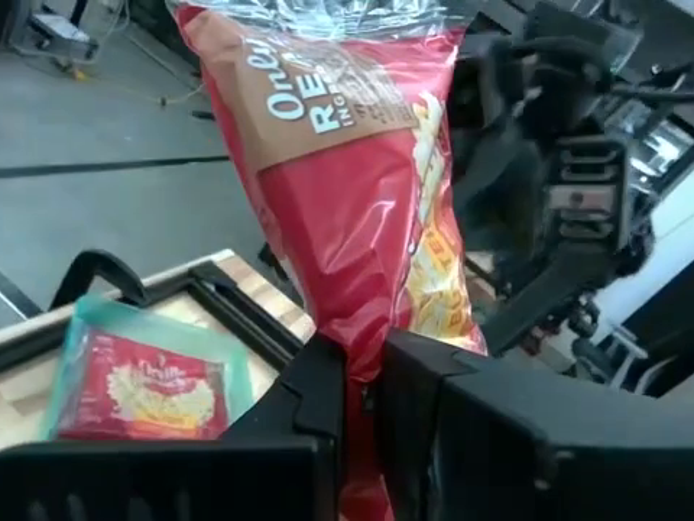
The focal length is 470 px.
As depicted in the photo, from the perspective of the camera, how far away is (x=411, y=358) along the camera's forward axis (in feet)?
0.24

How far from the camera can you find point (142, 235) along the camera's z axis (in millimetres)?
2312

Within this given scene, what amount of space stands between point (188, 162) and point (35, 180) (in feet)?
4.75

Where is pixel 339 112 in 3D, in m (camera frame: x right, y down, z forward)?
(-0.002, -0.032, 0.103)

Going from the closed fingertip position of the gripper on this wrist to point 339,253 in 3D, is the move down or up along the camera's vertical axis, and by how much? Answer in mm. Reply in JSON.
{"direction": "up", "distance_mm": 21}

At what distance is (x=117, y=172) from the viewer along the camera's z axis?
2.65 meters

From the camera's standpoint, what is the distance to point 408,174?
103mm

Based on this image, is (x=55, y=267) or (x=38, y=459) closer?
(x=38, y=459)

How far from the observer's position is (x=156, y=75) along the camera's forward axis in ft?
14.92

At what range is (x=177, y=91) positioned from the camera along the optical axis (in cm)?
459.1

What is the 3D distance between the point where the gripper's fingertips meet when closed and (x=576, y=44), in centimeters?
26.8

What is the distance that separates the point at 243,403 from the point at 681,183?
5.31 metres

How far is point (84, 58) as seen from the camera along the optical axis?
351.5cm

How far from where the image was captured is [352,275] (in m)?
0.10

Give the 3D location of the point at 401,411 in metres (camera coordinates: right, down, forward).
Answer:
(0.008, 0.022, 0.067)

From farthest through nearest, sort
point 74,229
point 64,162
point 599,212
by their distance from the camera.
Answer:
point 64,162 > point 74,229 > point 599,212

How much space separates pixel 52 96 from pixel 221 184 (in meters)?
1.26

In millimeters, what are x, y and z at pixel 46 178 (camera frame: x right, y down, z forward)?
(-1466, -401, 2159)

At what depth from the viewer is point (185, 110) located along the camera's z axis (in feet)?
14.63

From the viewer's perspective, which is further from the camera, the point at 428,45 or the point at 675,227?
the point at 675,227

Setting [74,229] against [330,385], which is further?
[74,229]

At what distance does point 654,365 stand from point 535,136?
405.4cm

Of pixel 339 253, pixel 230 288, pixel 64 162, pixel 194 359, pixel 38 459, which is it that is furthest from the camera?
pixel 64 162

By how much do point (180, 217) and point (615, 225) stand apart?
273.0cm

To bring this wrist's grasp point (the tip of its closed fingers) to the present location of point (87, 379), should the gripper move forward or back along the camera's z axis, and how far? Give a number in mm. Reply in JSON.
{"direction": "forward", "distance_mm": 281}

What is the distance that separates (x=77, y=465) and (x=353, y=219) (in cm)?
7.1

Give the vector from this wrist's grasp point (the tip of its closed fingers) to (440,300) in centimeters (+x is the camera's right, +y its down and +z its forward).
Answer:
(2.1, -1.1, 0.3)
